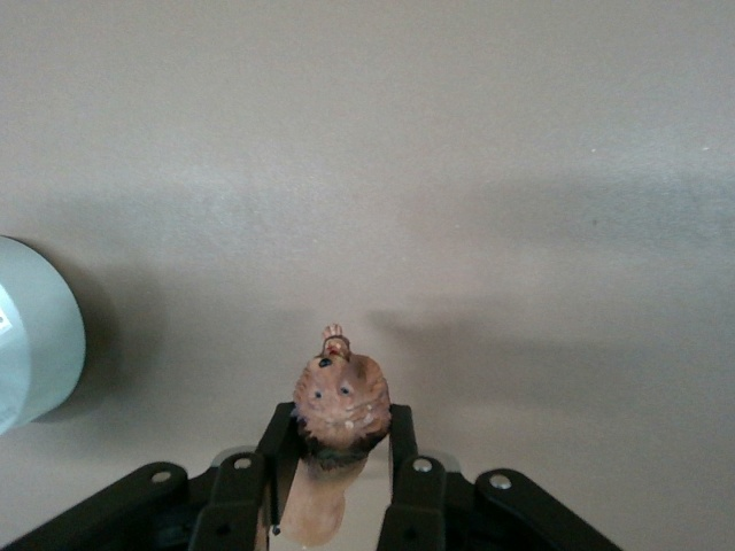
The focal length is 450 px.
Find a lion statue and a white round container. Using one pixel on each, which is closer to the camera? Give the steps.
Lion statue: pixel (341, 402), depth ≈ 13.0 cm
White round container: pixel (30, 333), depth ≈ 23.2 cm
Depths: 13.0 < 23.2
Closer: lion statue
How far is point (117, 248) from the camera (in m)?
0.25
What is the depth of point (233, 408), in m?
0.26
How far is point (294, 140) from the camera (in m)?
0.23
